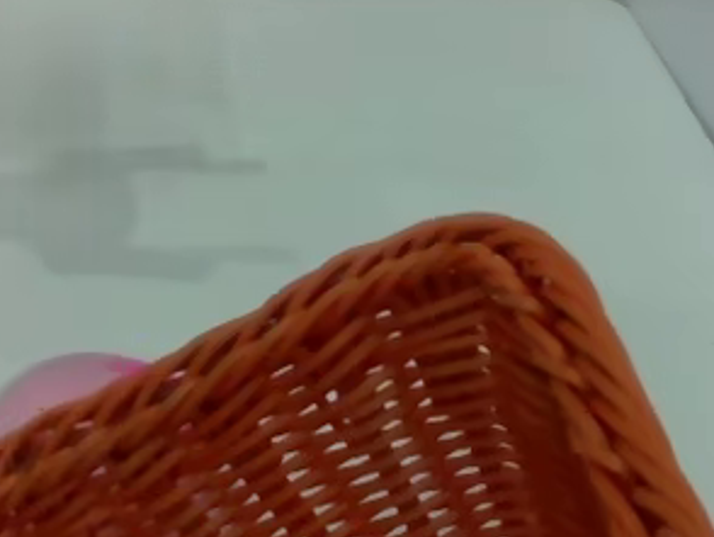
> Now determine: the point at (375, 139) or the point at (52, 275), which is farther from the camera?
That would be the point at (375, 139).
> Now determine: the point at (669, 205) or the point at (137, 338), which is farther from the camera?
That would be the point at (669, 205).
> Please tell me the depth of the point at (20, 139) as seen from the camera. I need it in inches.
Roughly 25.4 inches.
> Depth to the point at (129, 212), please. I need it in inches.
Its depth is about 23.7 inches.
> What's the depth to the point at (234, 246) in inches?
Estimated at 23.1 inches.
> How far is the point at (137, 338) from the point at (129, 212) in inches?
Around 3.4 inches, point to point.
